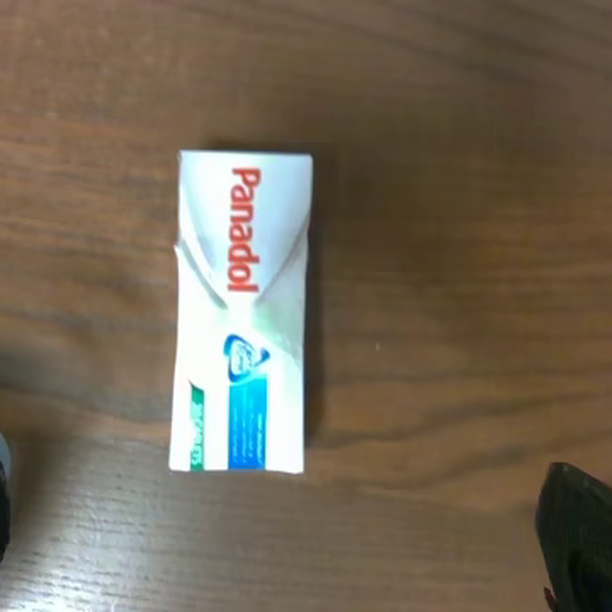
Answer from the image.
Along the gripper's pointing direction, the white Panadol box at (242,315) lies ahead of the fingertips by 4 inches.
